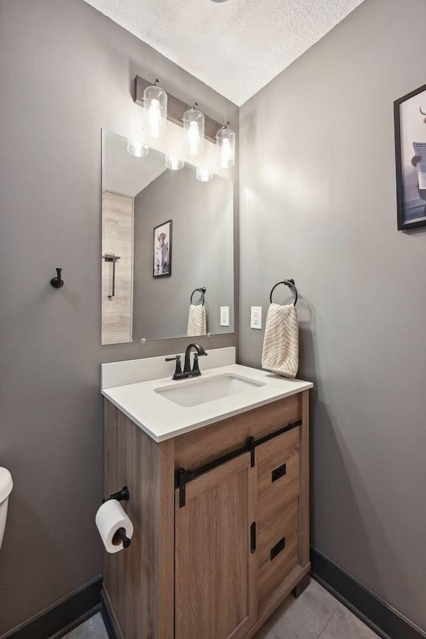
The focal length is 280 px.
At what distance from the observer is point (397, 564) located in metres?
1.07

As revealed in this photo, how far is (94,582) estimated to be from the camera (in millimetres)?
1183

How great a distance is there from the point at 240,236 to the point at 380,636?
1.93 meters

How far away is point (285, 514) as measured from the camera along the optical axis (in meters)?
1.20

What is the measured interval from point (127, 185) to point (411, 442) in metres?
1.56

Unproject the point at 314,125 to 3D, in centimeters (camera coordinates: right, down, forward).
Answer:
(49, -93, 135)

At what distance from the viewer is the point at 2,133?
0.99 metres

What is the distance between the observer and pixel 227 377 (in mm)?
1511

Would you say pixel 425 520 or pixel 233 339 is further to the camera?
pixel 233 339

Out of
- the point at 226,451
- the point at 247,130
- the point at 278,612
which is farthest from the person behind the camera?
the point at 247,130

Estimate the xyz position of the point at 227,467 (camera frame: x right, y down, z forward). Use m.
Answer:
(0.05, 0.50, 0.95)

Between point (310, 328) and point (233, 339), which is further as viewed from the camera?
point (233, 339)

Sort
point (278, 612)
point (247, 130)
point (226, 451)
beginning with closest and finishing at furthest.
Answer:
point (226, 451) < point (278, 612) < point (247, 130)

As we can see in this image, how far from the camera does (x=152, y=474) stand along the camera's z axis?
2.68 feet

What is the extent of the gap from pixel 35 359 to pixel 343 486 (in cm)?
139

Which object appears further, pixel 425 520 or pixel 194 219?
pixel 194 219

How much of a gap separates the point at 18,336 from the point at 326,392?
1299mm

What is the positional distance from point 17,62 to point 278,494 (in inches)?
75.7

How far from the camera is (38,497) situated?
3.49 ft

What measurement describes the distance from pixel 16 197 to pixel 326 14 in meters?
1.50

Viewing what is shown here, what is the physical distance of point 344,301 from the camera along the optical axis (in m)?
1.24

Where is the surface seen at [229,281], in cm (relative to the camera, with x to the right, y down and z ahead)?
(10, -23, 171)

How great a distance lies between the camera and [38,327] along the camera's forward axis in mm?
1062
